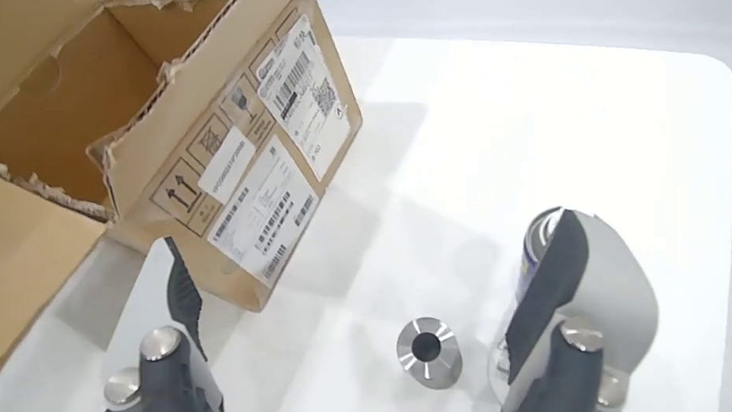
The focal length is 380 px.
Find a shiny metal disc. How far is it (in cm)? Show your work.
Pixel: (427, 345)
Opposite edges: (420, 317), (437, 389)
Size in the image = √((437 − 420)² + (389 − 317)²) = 74 px
True size ≈ 4.8 cm
Distance = focal length × true size / size in the image = 380 × 4.8 / 74 = 24.6 cm
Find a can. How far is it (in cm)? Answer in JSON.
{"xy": [535, 241], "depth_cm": 20.6}
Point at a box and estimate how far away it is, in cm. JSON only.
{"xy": [190, 106], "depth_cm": 20.6}
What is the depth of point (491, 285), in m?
0.29
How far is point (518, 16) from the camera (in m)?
1.41
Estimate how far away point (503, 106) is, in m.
0.37
